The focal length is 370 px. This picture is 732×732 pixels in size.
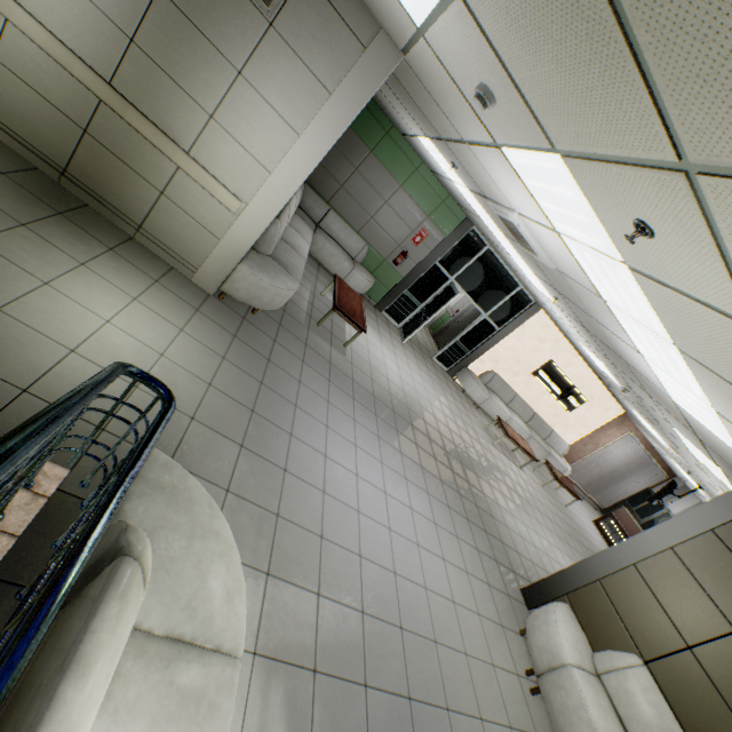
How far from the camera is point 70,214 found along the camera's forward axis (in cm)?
370

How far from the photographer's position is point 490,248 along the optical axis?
9.62 meters

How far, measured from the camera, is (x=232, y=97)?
11.8 feet

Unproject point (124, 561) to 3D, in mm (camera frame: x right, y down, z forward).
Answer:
(-785, 633, 1188)

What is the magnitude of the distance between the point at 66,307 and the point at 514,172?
12.9 feet

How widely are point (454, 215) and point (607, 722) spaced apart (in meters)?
9.13

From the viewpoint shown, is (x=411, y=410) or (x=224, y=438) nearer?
(x=224, y=438)

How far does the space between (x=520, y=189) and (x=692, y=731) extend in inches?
224

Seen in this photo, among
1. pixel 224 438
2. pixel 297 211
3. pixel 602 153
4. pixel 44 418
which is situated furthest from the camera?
pixel 297 211

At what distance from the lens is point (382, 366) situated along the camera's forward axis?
25.0 feet

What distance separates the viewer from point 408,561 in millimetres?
4098

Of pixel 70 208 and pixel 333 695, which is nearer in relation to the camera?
pixel 333 695

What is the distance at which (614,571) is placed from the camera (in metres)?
4.92

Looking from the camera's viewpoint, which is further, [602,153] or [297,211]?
[297,211]

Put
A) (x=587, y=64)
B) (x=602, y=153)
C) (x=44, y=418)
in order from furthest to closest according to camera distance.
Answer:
(x=602, y=153) > (x=587, y=64) > (x=44, y=418)

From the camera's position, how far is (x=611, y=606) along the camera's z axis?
4.75m

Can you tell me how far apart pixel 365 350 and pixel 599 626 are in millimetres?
5497

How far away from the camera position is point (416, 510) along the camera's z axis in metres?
4.92

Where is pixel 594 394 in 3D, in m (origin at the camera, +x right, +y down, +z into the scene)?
(7.78, 0.96, 12.48)

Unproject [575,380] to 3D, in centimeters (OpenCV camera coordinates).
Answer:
(695, 47, 1212)

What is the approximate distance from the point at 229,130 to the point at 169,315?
77.9 inches

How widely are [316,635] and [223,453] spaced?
5.20ft

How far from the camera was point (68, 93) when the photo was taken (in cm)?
350
